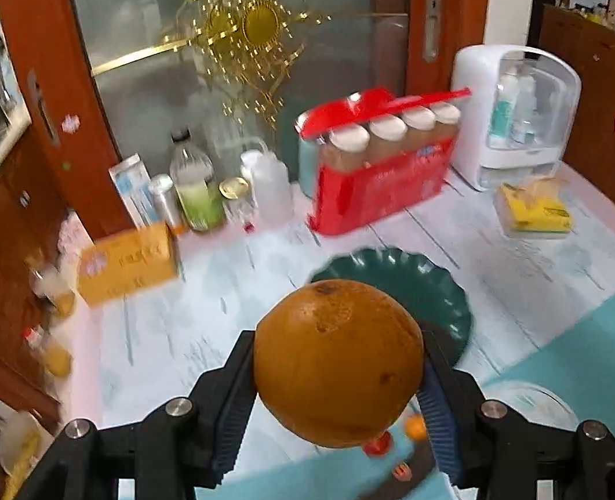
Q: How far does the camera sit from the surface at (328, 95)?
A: About 65.5cm.
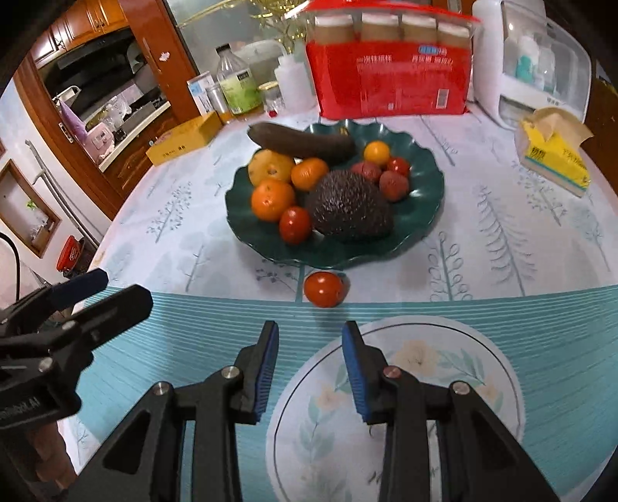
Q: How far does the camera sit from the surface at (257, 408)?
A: About 6.7cm.
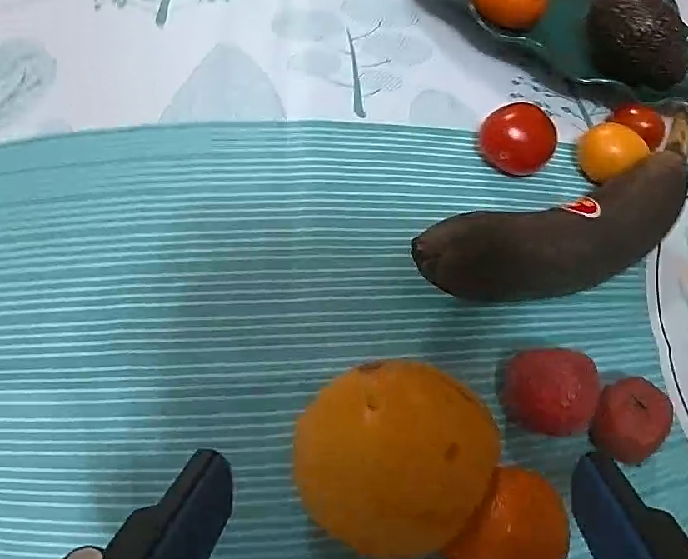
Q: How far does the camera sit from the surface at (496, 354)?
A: About 17.6cm.
